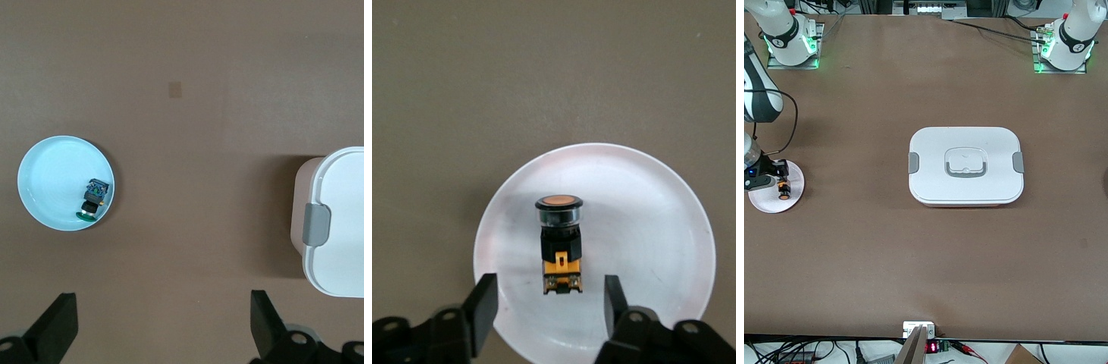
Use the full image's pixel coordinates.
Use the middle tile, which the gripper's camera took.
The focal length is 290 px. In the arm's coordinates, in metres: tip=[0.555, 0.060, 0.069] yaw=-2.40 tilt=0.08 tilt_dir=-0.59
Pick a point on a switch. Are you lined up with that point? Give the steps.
Switch: at (560, 242)
Going straight down, the gripper lands at: (557, 265)
Error right in the image ≈ 0.003 m
Error up in the image ≈ 0.018 m
Image right, in the arm's axes = (cos(yaw), sin(yaw)) = (cos(-2.40), sin(-2.40)) = (-0.737, -0.675)
Image up, in the arm's axes = (-sin(yaw), cos(yaw)) = (0.675, -0.737)
Move = error right × image right + error up × image up = 0.003 × (-0.737, -0.675) + 0.018 × (0.675, -0.737) = (0.010, -0.015) m
New position = tip + move = (0.555, 0.060) + (0.010, -0.015) = (0.565, 0.045) m
Length of the move = √(0.010² + (-0.015)²) = 0.018 m
Lined up (within 0.02 m)? 0.018 < 0.02, so yes
